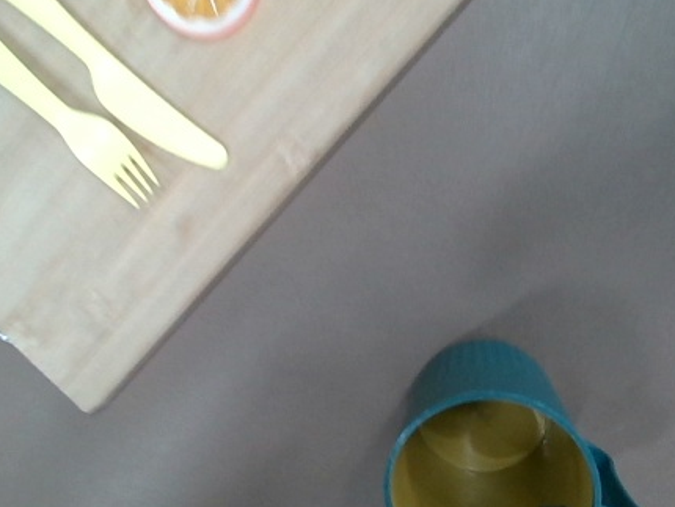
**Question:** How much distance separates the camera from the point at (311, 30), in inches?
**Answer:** About 11.6 in.

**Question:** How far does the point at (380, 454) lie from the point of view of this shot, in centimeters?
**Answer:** About 32.8 cm.

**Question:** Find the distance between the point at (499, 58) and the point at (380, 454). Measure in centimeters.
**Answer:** About 21.5 cm.

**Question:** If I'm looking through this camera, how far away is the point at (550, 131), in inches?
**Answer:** About 11.5 in.

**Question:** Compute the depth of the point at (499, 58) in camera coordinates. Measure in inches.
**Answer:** About 11.6 in.

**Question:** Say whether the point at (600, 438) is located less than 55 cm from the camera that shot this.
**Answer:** Yes.

